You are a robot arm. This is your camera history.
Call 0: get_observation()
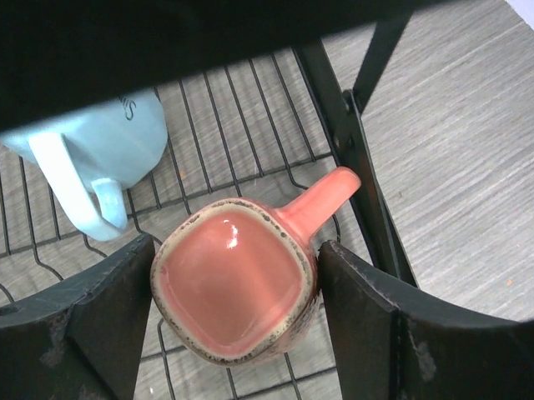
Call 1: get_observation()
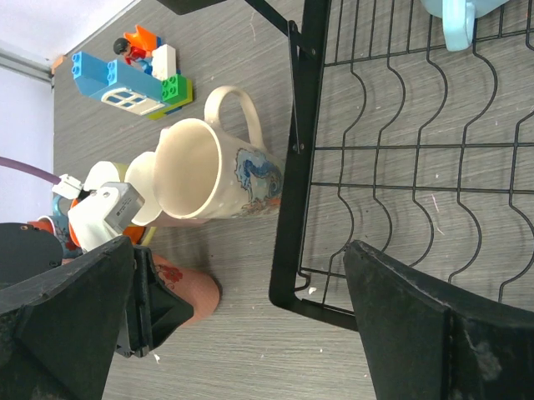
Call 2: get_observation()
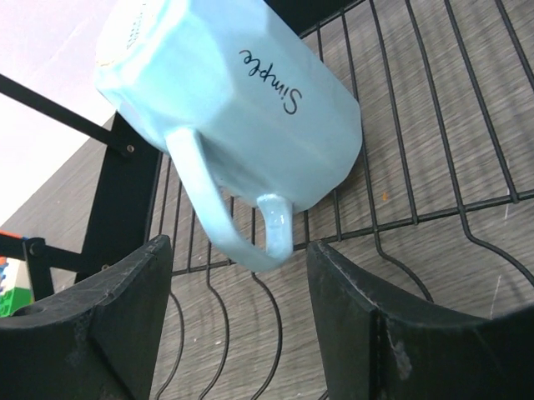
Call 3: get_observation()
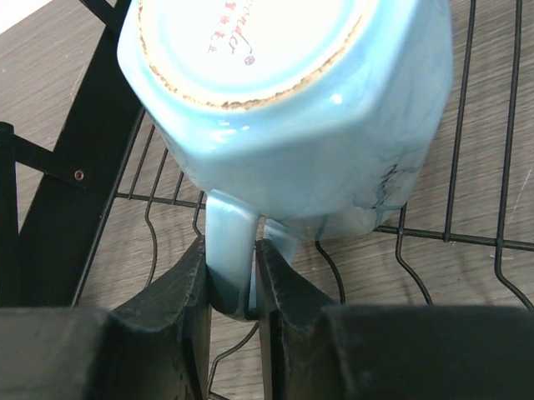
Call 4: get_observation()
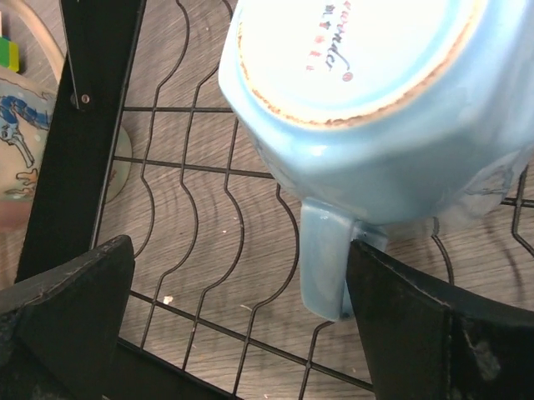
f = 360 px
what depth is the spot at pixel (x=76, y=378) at Approximately 96 mm
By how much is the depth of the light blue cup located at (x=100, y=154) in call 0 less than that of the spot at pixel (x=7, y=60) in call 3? 218 mm
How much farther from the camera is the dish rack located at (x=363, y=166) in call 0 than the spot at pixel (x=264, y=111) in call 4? 95 mm
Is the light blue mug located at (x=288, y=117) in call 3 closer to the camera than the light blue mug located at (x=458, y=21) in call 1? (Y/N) Y
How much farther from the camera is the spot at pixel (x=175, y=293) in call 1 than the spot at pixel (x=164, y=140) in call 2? 254 mm
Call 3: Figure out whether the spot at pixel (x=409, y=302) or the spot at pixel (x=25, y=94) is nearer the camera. The spot at pixel (x=409, y=302)
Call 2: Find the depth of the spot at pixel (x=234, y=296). Approximately 231 mm
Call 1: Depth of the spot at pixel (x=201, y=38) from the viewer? Approximately 528 mm
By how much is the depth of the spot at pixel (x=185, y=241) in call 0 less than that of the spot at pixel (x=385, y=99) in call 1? 252 mm
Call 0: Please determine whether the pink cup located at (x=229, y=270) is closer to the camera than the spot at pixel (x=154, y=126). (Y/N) Y
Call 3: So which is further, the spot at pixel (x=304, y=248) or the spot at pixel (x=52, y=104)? The spot at pixel (x=52, y=104)
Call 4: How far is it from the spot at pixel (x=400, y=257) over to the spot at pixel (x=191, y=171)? Approximately 148 mm
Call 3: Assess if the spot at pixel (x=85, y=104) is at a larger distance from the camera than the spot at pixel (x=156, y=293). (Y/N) Y
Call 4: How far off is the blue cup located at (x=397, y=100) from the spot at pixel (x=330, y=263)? Approximately 60 mm
